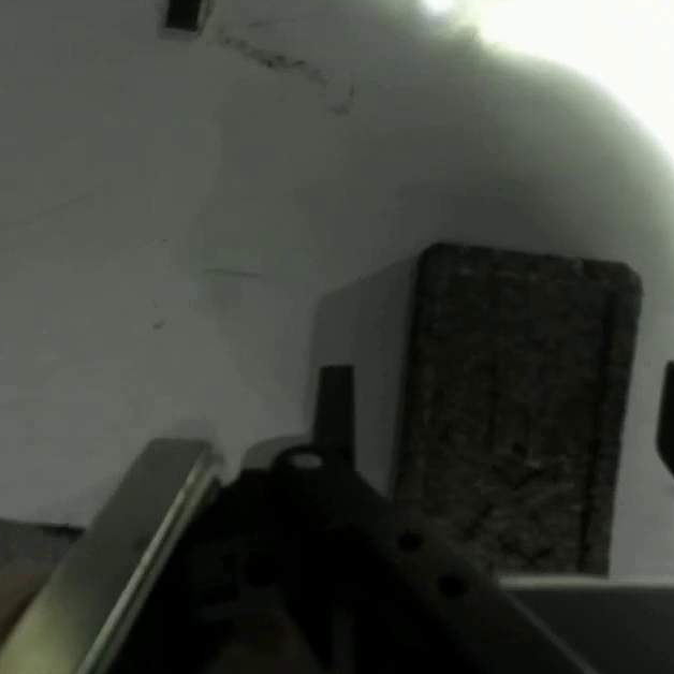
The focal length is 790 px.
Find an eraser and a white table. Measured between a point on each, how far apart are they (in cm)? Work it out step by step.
Eraser: at (524, 401), depth ≈ 19.7 cm
White table: at (44, 262), depth ≈ 20.9 cm
Difference in the image plane ≈ 13.0 cm
Depth difference = 20.9 − 19.7 = 1.2 cm
Straight-line distance = √(difference in the image plane² + depth difference²) = √(13.0² + 1.2²) = 13.1 cm
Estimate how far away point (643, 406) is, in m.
0.199
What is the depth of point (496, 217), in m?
0.203
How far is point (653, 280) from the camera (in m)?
0.200
